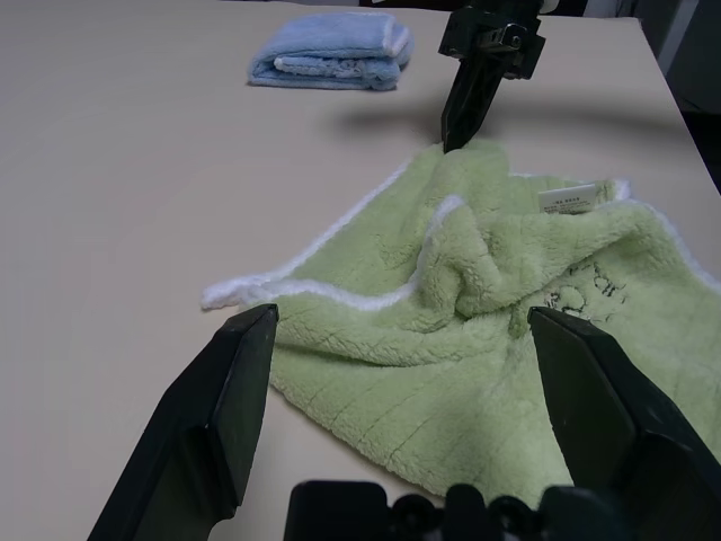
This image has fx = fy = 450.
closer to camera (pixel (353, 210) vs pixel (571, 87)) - pixel (353, 210)
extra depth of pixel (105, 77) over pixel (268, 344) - 16.8 inches
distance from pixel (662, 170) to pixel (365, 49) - 12.1 inches
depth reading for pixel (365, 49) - 18.6 inches
